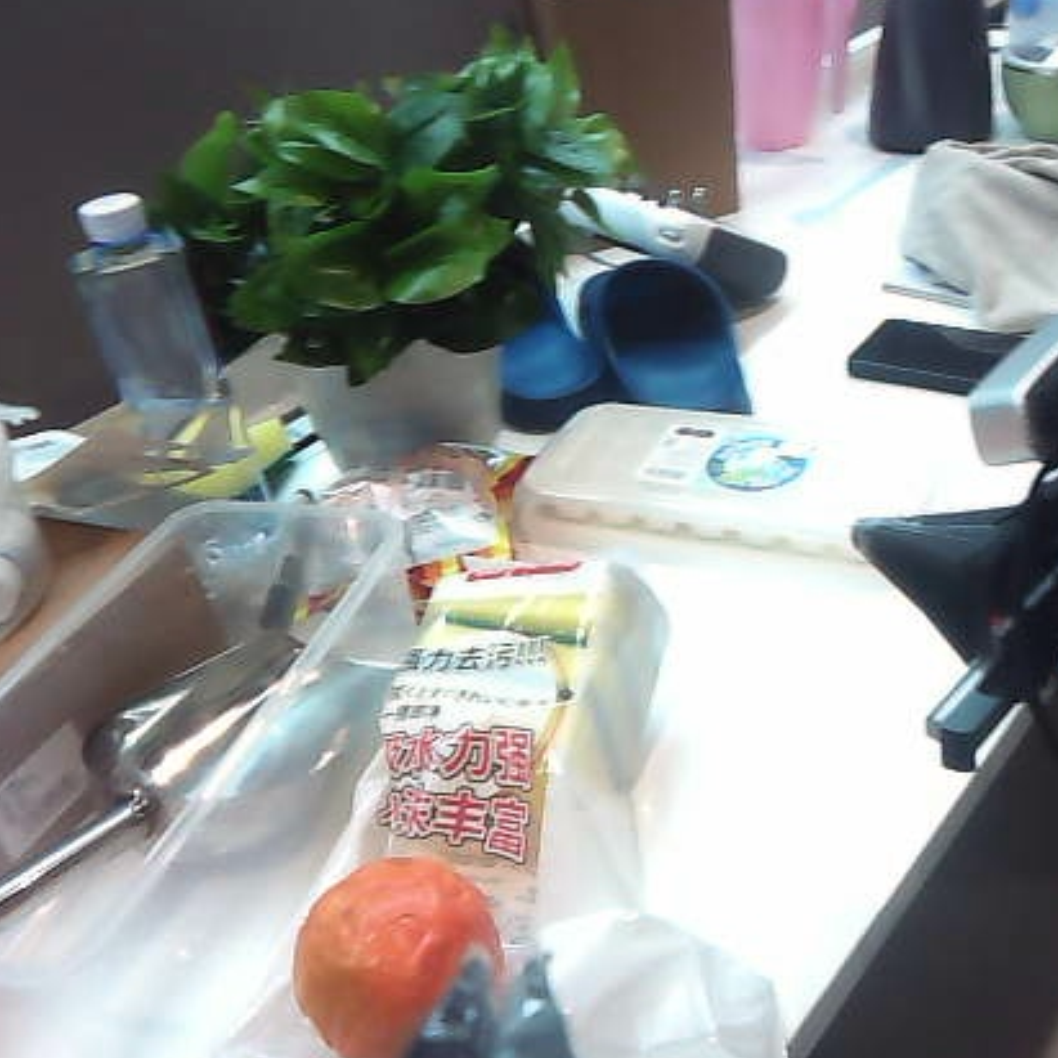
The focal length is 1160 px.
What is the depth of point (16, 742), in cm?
54.5
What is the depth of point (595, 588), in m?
0.55
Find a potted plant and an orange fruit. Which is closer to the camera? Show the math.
Potted plant: at (405, 199), depth ≈ 64.2 cm
Orange fruit: at (392, 953), depth ≈ 43.9 cm
Depths: 43.9 < 64.2
Answer: orange fruit
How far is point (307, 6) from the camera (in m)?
0.92
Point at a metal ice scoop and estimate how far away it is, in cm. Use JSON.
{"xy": [171, 732], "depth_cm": 57.1}
